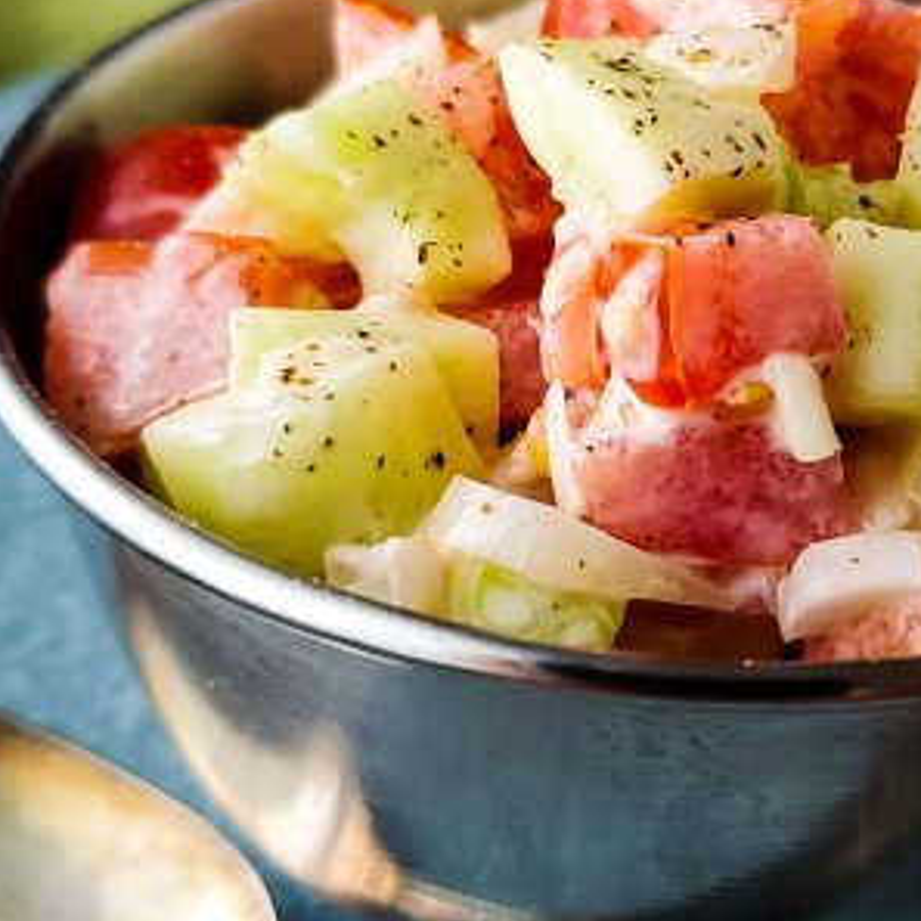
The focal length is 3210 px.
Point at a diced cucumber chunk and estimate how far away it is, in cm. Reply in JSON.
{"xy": [311, 451], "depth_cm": 28.8}
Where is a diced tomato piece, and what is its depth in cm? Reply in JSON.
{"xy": [689, 305], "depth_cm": 28.3}
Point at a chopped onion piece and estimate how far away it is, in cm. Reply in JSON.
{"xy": [559, 547], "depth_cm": 28.1}
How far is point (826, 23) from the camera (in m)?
0.320
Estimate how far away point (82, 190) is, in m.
0.357
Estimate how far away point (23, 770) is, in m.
0.321
